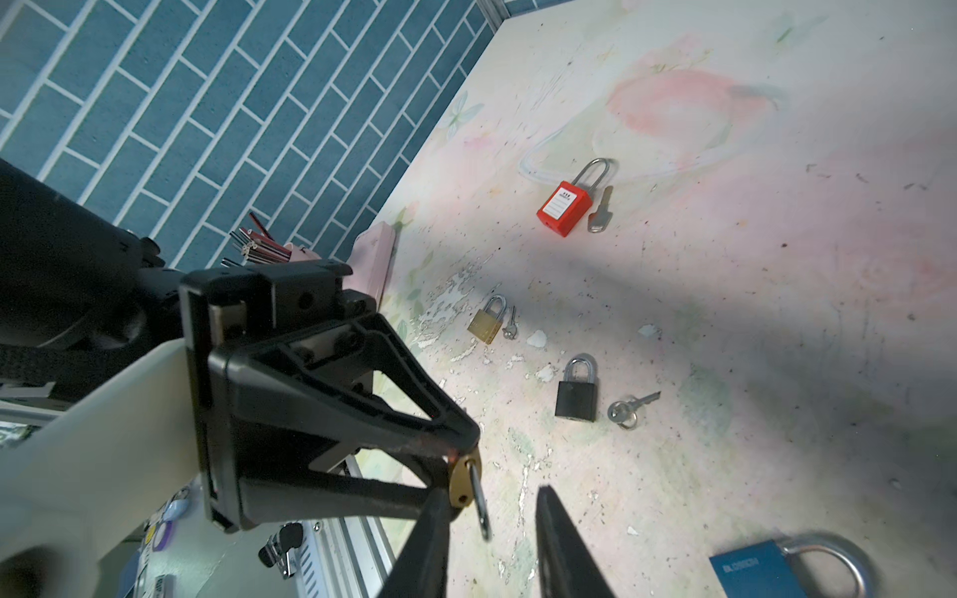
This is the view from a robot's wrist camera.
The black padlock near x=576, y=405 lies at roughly 27 centimetres from the camera.
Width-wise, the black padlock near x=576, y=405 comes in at 3 centimetres.
